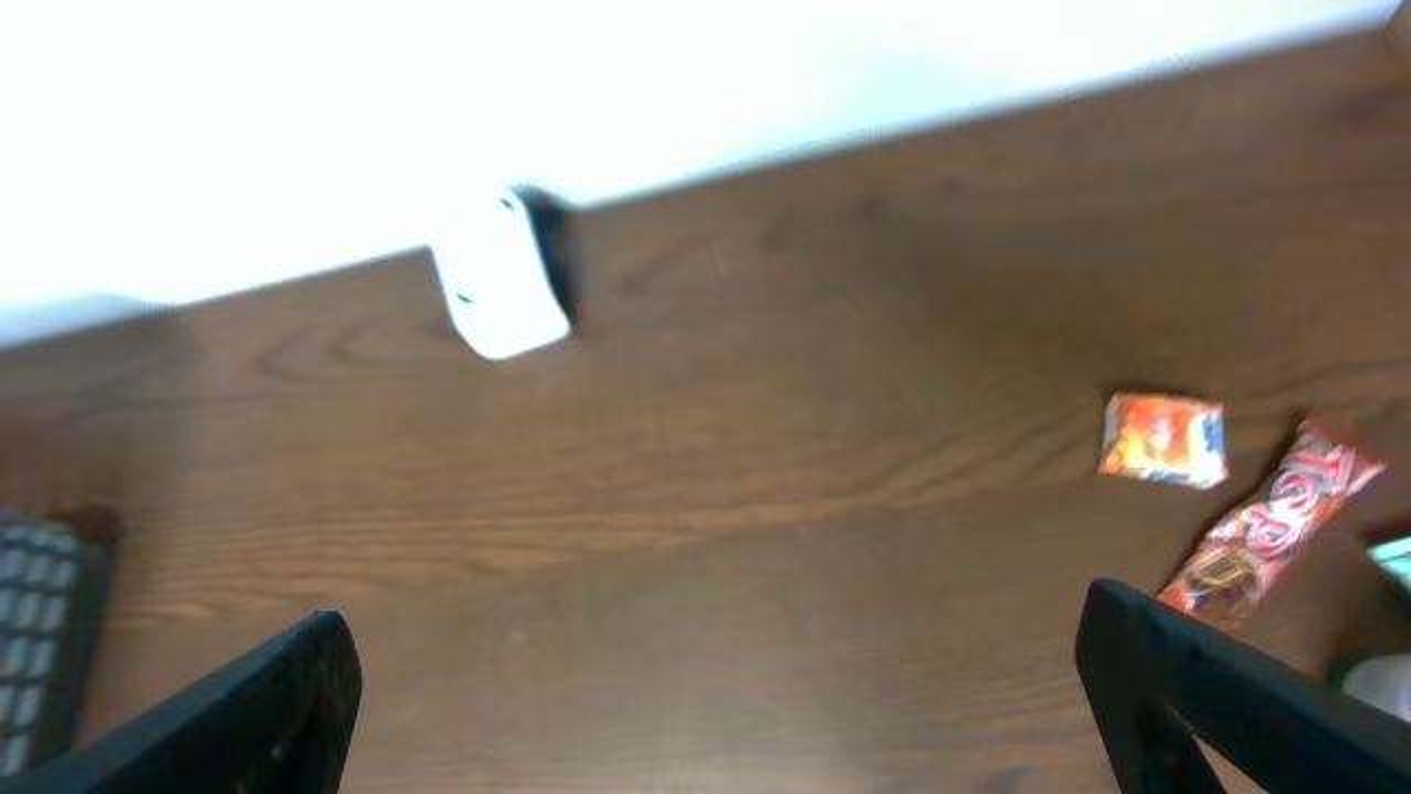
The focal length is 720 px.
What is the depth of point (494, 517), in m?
0.61
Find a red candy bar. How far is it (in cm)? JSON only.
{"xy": [1275, 519], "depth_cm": 47.0}
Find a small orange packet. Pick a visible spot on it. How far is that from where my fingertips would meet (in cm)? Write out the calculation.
Where the fingertips would meet: at (697, 657), depth: about 9.5 cm
Small orange packet: at (1165, 437), depth: about 49.1 cm
Ahead = object depth - fingertip depth = 49.1 - 9.5 = 39.6 cm
Right of the fingertips: about 32.2 cm
Down from the fingertips: about -0.5 cm
Total distance = sqrt(ahead^2 + right^2 + down^2) = sqrt(39.6^2 + 32.2^2 + (-0.5)^2) = 51.0 cm
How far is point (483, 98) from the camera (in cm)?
56.2
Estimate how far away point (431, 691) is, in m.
0.57
